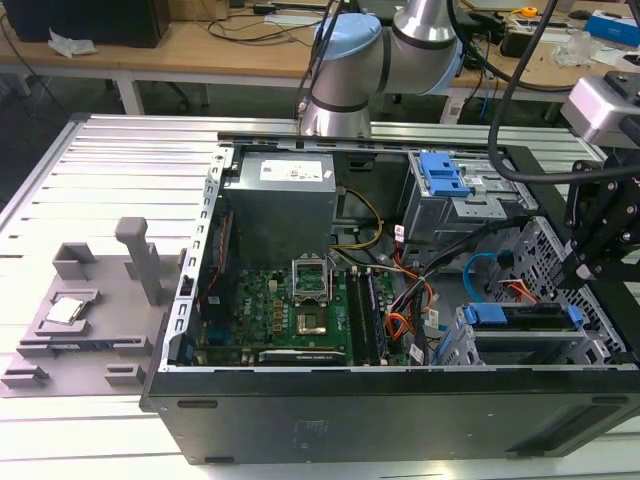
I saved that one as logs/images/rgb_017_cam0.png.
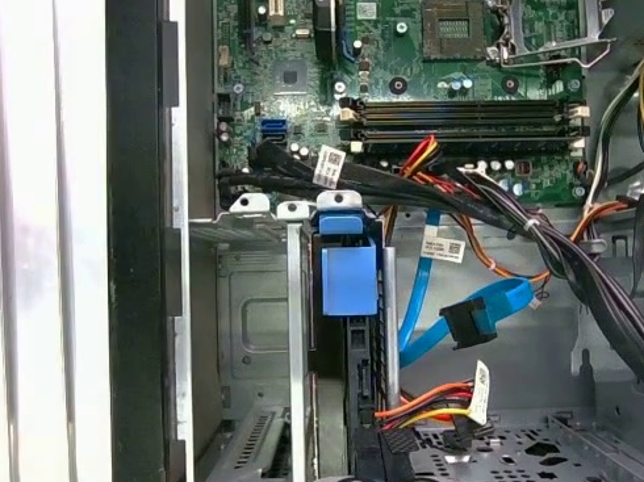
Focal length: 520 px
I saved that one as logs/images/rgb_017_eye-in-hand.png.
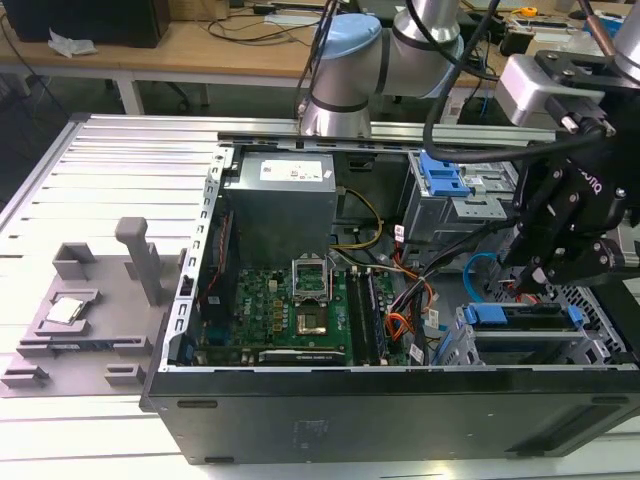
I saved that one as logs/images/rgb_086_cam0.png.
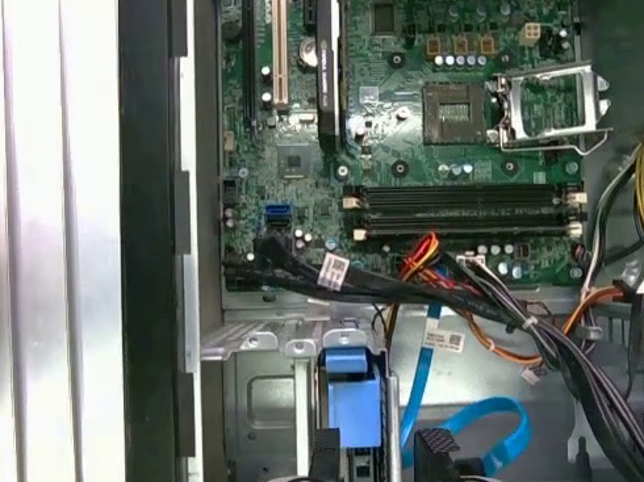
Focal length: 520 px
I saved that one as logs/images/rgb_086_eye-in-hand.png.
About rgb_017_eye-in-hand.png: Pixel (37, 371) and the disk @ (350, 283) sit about 11 inches from each other.
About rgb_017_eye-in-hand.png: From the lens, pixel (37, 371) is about 14 inches away.
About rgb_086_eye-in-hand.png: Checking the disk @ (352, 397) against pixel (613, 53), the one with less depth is the disk @ (352, 397).
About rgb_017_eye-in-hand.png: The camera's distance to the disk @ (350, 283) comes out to 8 inches.
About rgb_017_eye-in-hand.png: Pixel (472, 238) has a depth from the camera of 12 inches.
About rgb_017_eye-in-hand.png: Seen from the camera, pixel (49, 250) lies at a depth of 14 inches.
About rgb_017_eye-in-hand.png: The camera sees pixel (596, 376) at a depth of 12 inches.
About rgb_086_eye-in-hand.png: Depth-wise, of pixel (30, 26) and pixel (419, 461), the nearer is pixel (419, 461).
